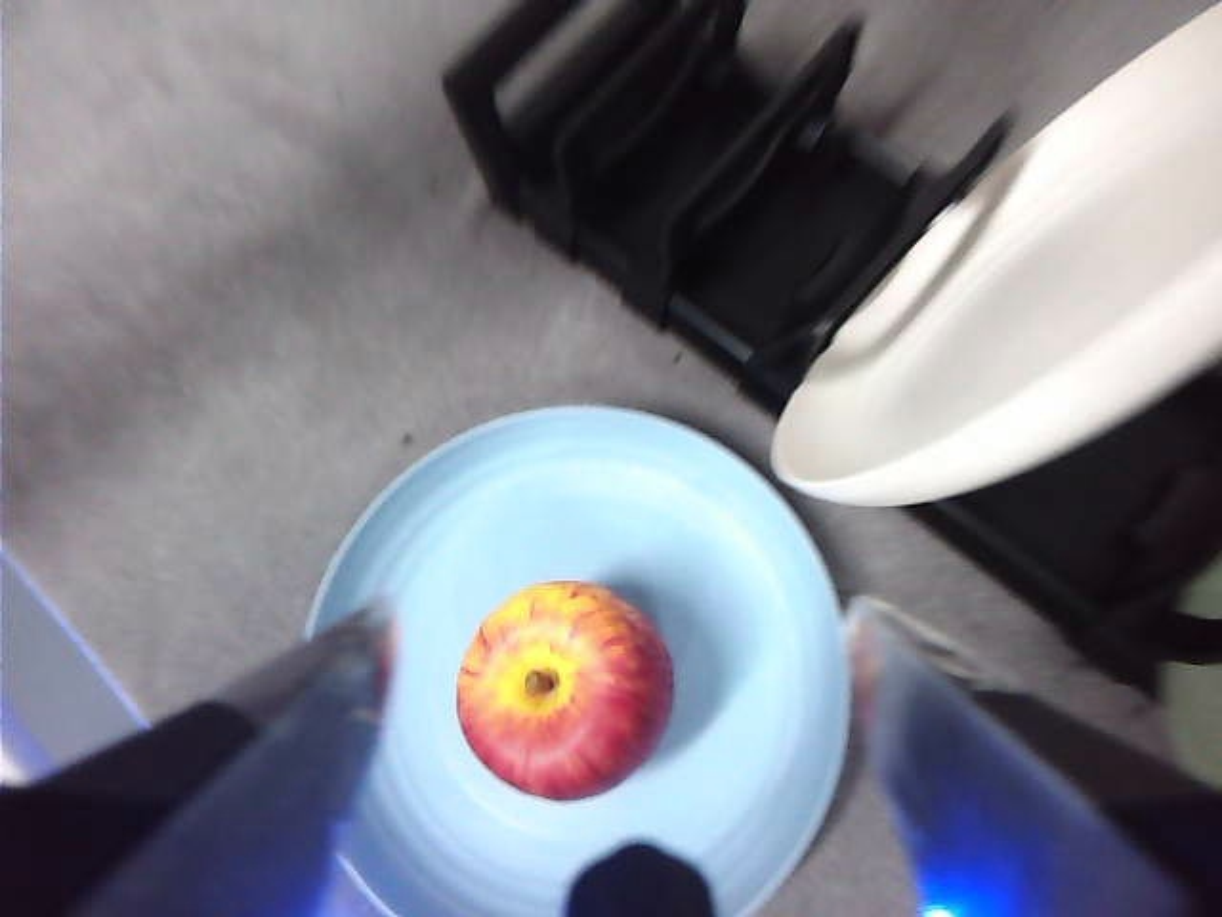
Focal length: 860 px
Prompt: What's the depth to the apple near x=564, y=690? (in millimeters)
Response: 264mm.

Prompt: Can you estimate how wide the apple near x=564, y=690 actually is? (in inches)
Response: 2.6in.

